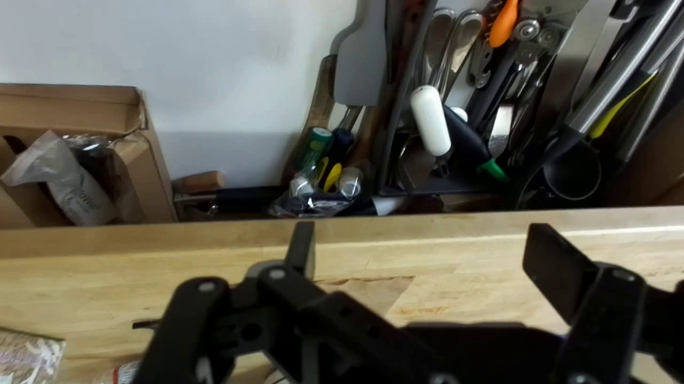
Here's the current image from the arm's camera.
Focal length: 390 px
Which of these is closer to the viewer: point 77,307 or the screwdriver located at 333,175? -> Point 77,307
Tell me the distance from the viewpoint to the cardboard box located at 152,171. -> 42.0 cm
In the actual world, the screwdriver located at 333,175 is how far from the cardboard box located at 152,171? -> 20.4 cm
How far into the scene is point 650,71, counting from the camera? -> 40.1 cm
